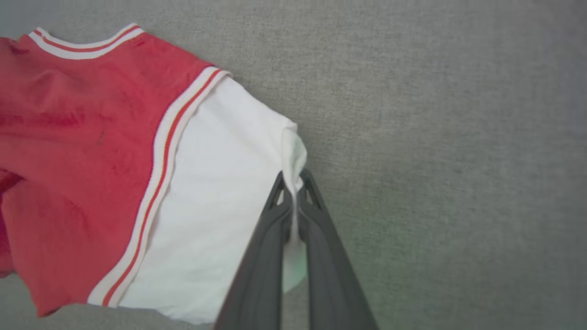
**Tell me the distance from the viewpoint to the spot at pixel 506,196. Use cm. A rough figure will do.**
The distance between the lens and the spot at pixel 506,196 is 12 cm.

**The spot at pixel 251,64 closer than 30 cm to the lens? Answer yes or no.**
yes

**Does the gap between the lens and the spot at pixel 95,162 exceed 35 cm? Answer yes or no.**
no

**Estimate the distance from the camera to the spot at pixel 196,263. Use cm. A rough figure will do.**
The depth of the spot at pixel 196,263 is 12 cm.

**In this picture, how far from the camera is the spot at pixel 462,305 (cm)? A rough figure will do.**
In this image, the depth of the spot at pixel 462,305 is roughly 11 cm.

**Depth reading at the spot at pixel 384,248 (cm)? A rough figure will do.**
From the viewpoint of this photo, the spot at pixel 384,248 is 12 cm away.

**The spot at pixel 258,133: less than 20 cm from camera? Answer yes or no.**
yes

